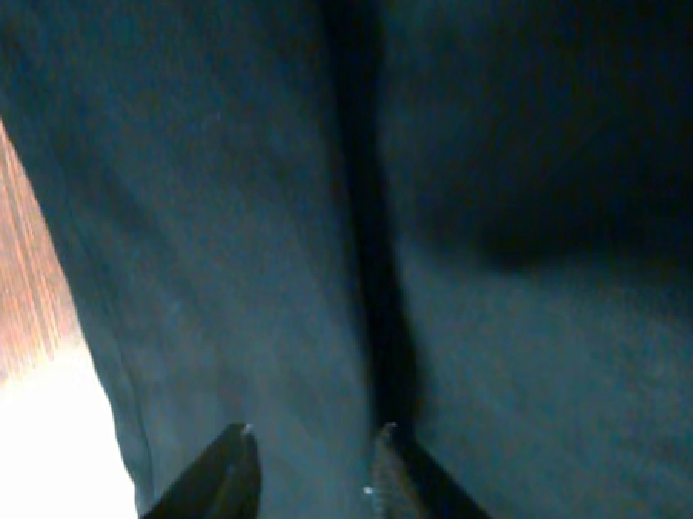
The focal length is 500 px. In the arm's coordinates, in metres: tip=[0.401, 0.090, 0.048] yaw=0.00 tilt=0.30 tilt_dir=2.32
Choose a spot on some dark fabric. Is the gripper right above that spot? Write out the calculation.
Dark fabric: at (583, 137)
Where the gripper would land: (351, 352)
Offset right in the picture ≈ 0.055 m
Offset up in the picture ≈ 0.060 m
Picture right, in the arm's axes = (cos(yaw), sin(yaw)) = (cos(0.00), sin(0.00)) = (1.000, 0.000)
Picture up, in the arm's axes = (-sin(yaw), cos(yaw)) = (0.000, 1.000)
Move = offset right × picture right + offset up × picture up = 0.055 × (1.000, 0.000) + 0.060 × (0.000, 1.000) = (0.055, 0.060) m
Goal = tip + move = (0.401, 0.090) + (0.055, 0.060) = (0.456, 0.150) m
Length of the move = √(0.055² + 0.060²) = 0.081 m
Lined up (within 0.02 m)? 0.081 ≥ 0.02, so no
